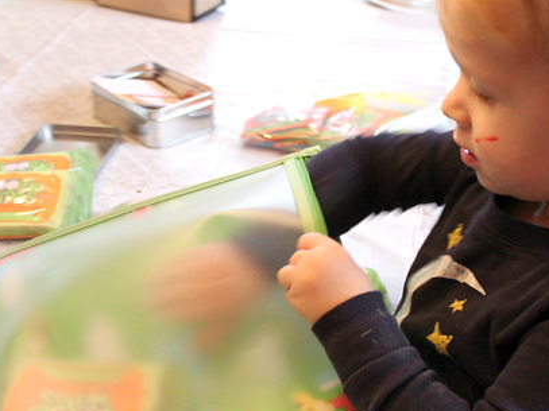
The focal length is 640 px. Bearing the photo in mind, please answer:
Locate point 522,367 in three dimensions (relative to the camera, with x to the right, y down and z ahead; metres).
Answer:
(0.14, 0.09, 0.37)

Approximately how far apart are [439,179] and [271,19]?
0.76 meters

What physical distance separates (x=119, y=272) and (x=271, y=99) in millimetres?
554

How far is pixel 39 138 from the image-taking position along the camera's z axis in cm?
87

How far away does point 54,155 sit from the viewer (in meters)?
0.77

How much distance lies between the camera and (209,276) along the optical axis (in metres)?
0.47

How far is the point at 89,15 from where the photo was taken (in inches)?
47.6

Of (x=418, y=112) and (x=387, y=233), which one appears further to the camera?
(x=418, y=112)

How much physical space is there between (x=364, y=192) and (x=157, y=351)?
0.73 feet

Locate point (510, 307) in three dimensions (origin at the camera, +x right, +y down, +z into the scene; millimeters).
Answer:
(149, 65, 409)

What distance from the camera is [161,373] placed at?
0.46m

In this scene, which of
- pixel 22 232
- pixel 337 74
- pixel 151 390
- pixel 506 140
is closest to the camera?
pixel 506 140

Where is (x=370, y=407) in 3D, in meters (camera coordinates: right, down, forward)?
(0.06, 0.12, 0.39)

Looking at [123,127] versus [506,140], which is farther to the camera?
[123,127]

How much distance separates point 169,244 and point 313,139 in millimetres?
403

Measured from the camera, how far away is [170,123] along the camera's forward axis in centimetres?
86

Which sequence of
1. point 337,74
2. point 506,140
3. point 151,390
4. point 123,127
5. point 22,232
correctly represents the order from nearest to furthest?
point 506,140, point 151,390, point 22,232, point 123,127, point 337,74

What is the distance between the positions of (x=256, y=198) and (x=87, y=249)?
0.45 ft

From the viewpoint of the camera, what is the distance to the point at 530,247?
424 millimetres

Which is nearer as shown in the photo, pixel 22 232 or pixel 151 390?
pixel 151 390

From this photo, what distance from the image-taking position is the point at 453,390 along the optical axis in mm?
446

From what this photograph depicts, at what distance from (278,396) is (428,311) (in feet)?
0.42

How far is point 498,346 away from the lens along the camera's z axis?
0.41 m
